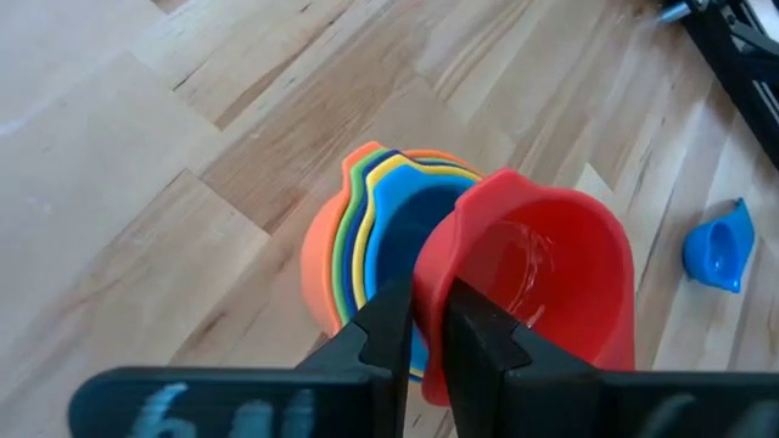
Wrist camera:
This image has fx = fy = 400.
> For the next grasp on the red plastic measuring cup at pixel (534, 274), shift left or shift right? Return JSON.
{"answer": "right"}
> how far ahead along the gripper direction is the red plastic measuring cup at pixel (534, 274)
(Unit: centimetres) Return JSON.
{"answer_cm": 1.9}
